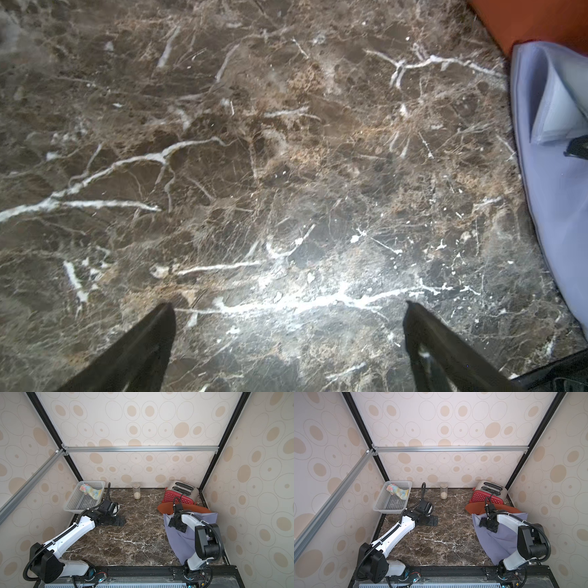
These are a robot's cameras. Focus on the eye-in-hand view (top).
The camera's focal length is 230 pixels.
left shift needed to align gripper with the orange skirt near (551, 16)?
no
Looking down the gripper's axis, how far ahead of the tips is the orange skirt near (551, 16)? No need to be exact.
The orange skirt near (551, 16) is 0.24 metres ahead.
